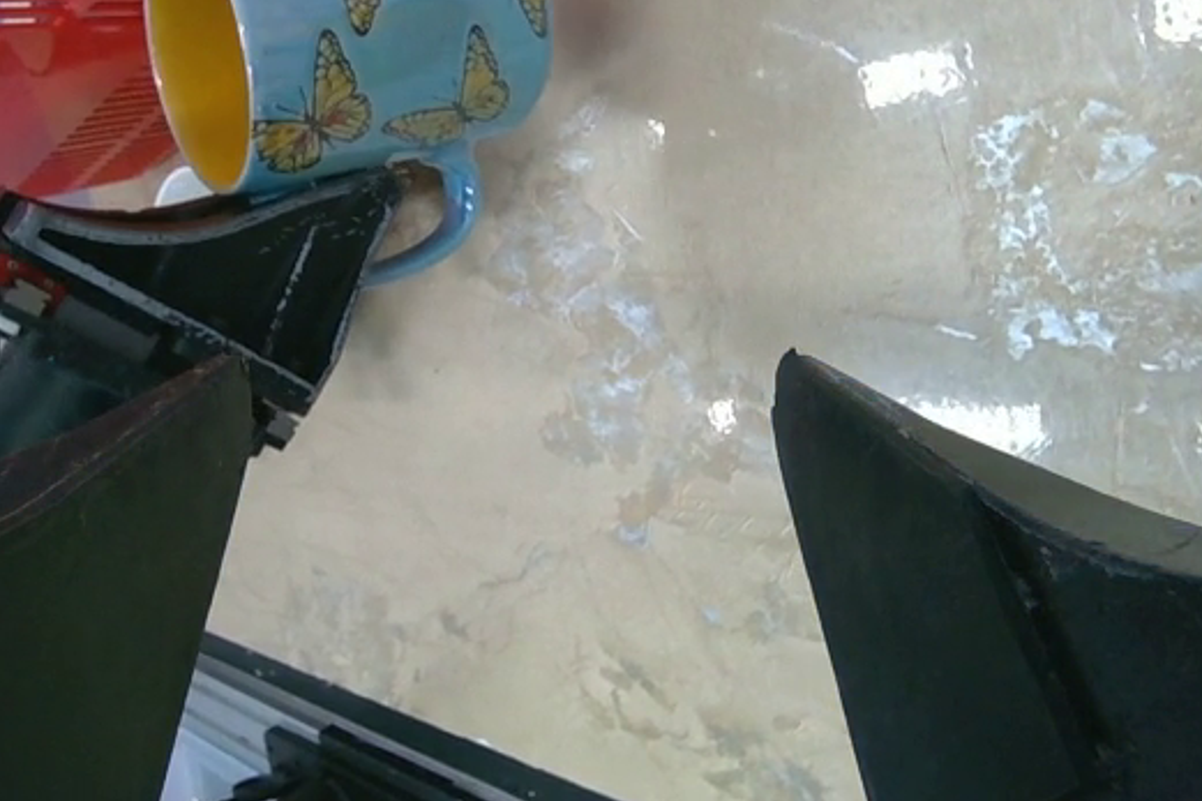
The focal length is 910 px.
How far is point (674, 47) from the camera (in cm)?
35.4
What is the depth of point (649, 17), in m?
0.360
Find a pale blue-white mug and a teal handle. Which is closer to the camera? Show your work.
Pale blue-white mug: at (331, 40), depth: about 25.3 cm
Teal handle: at (455, 162), depth: about 32.4 cm
Compare the depths: 25.3 < 32.4
Answer: pale blue-white mug
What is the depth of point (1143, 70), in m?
0.249
